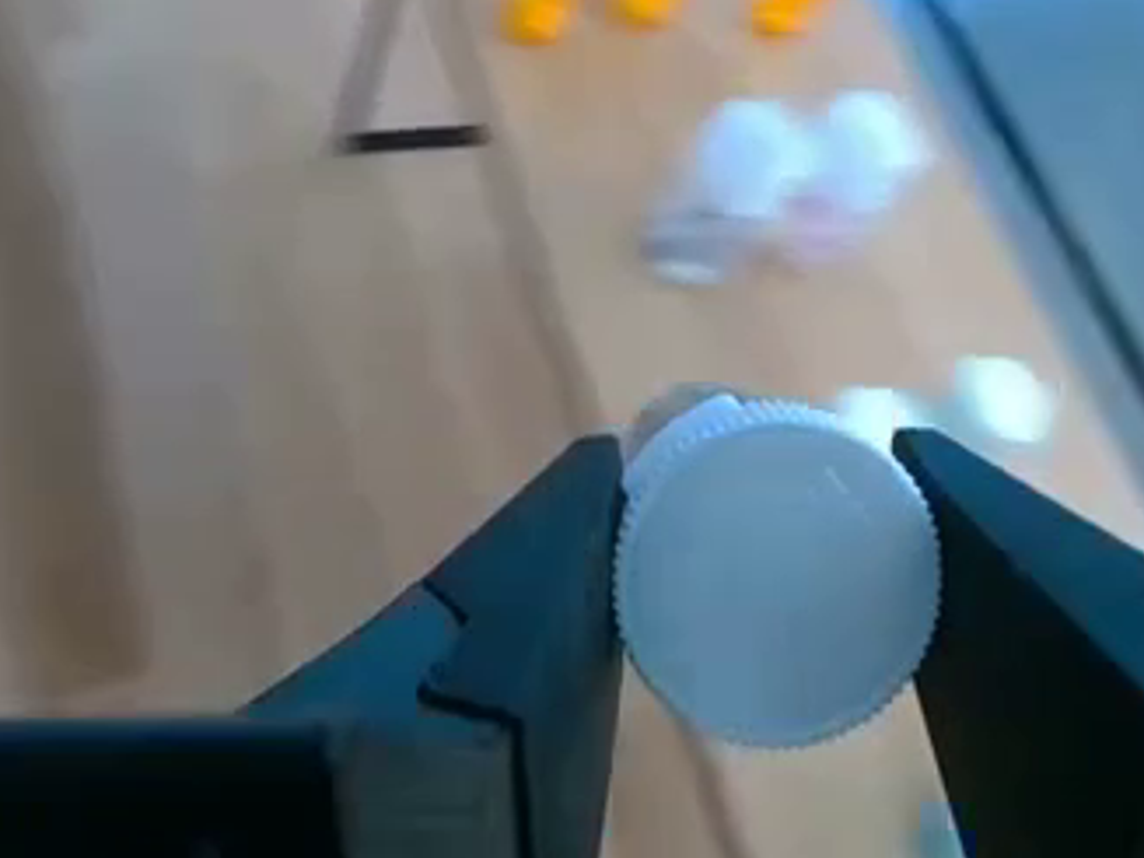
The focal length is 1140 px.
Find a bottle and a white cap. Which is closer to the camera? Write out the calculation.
Bottle: pixel (722, 211), depth ≈ 34.3 cm
White cap: pixel (774, 541), depth ≈ 8.9 cm
Compare the depths: 8.9 < 34.3
Closer to the camera: white cap
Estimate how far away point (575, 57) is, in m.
0.405
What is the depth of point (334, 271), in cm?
49.0
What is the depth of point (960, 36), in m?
2.325
